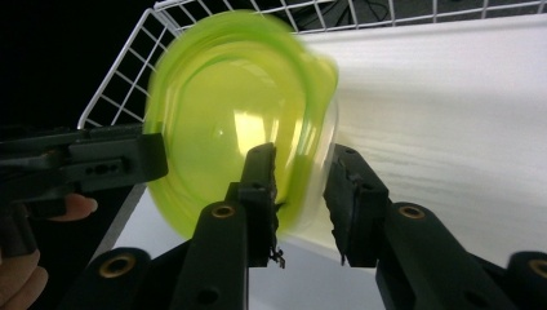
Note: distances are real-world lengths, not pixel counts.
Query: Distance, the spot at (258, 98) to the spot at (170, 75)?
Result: 5.0 cm
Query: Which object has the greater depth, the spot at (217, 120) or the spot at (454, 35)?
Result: The spot at (454, 35)
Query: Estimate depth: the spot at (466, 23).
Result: 37.2 cm
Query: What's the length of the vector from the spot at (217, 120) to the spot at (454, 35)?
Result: 38.1 cm
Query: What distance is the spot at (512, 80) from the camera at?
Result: 31.6 cm
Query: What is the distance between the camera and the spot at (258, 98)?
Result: 13.8 cm
